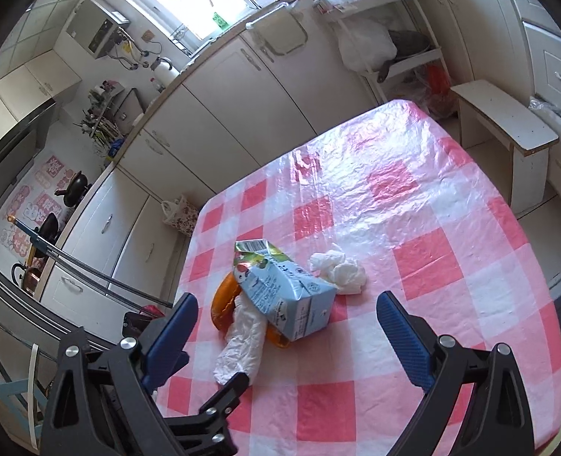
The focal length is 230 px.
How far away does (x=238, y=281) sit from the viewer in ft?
0.743

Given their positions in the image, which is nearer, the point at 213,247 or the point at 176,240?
the point at 213,247

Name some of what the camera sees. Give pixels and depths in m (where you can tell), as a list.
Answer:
- small white bench (505, 121)
- wrapper (242, 348): 0.214 m
- peel (223, 302): 0.264 m
- carton (286, 299): 0.172 m
- crumpled white tissue (341, 271): 0.198 m

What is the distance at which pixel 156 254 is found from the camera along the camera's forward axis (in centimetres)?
129.6

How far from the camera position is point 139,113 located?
4.248 feet

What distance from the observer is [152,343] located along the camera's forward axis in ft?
0.228

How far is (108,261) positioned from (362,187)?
1295 mm

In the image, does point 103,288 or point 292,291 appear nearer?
point 292,291

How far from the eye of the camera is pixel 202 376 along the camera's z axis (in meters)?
0.238

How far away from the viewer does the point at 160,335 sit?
2.95 inches

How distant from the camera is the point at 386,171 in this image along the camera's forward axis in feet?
0.836

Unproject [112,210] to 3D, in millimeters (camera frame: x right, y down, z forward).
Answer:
(-1015, -108, 1106)

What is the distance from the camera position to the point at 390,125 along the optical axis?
0.291 m

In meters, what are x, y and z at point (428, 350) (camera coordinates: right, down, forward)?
(0.054, 0.044, 0.061)

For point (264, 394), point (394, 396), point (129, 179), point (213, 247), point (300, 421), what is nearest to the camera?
point (394, 396)

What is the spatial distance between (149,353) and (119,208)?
145.9 cm

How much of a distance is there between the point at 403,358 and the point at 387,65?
0.859 metres

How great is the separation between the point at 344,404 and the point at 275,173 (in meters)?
0.371
